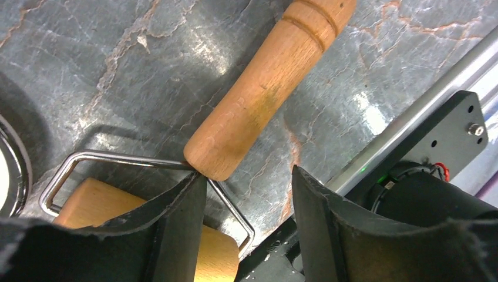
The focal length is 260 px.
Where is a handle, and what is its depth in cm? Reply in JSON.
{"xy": [303, 34], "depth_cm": 12.1}
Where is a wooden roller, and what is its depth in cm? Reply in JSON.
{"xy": [97, 202], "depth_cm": 11.9}
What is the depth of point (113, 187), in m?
0.13
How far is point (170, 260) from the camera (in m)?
0.08
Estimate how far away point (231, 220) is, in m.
0.18
